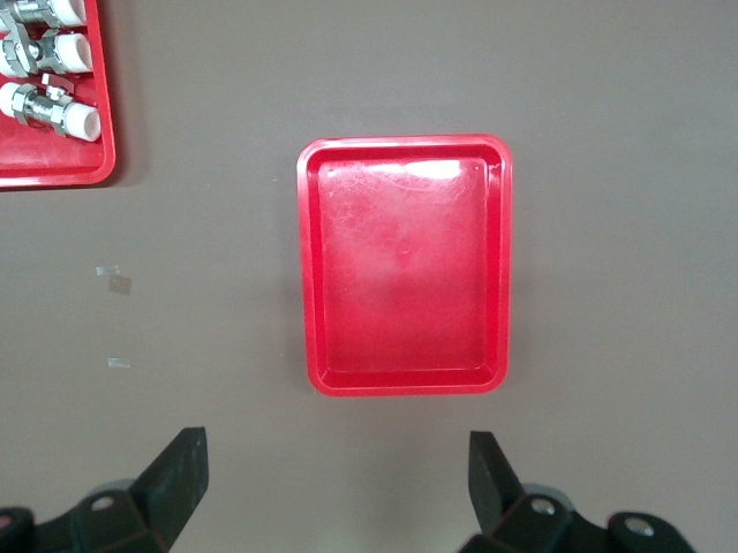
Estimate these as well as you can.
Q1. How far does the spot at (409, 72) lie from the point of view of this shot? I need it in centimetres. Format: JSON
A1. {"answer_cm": 55.3}

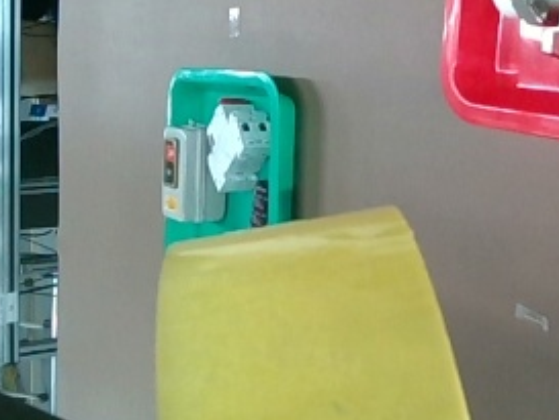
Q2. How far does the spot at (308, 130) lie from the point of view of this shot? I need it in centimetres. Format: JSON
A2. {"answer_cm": 71.3}

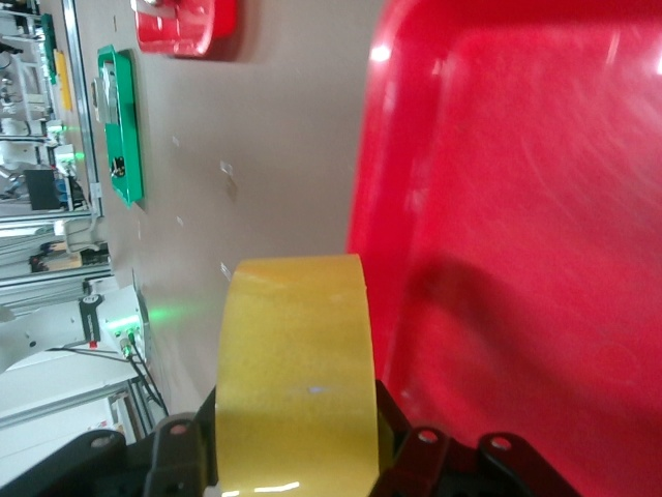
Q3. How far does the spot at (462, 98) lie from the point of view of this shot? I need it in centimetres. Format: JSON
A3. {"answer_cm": 18.7}

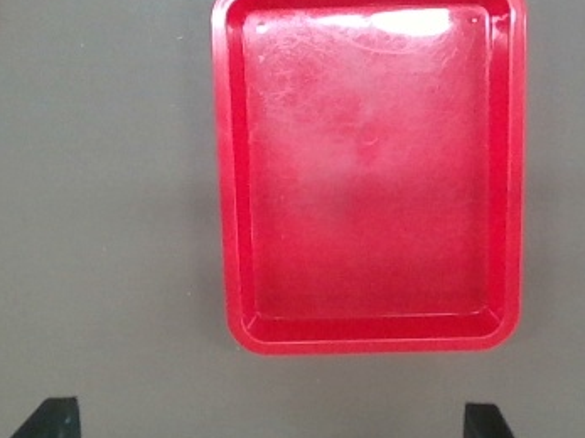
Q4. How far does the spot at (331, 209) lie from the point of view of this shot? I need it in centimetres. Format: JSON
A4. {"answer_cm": 60.0}

